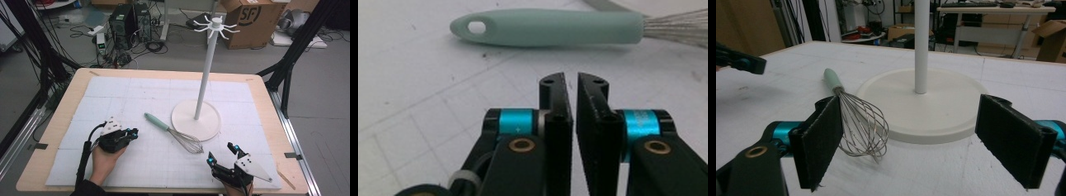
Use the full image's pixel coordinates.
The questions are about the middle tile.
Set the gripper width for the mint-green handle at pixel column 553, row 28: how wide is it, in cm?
I'd say 2.4 cm.
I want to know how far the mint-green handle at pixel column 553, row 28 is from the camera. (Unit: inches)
7.8 in from the camera.
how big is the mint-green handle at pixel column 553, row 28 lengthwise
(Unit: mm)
129 mm end to end.
